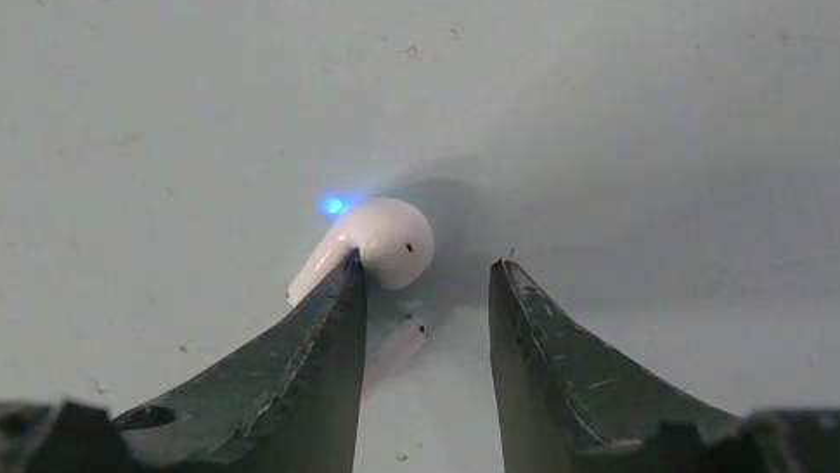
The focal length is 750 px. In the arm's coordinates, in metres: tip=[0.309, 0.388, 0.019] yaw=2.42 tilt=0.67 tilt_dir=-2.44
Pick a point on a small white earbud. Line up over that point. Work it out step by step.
Small white earbud: at (383, 229)
Spot straight below the gripper: (425, 273)
Gap right in the image ≈ -0.009 m
Gap up in the image ≈ 0.010 m
Image right, in the arm's axes = (cos(yaw), sin(yaw)) = (cos(2.42), sin(2.42)) = (-0.751, 0.661)
Image up, in the arm's axes = (-sin(yaw), cos(yaw)) = (-0.661, -0.751)
Move = gap right × image right + gap up × image up = -0.009 × (-0.751, 0.661) + 0.010 × (-0.661, -0.751) = (0.000, -0.013) m
Target = tip + move = (0.309, 0.388) + (0.000, -0.013) = (0.309, 0.375) m
Distance to move = √(0.000² + (-0.013)²) = 0.013 m
Already lined up (within 0.02 m)? 0.013 < 0.02, so yes
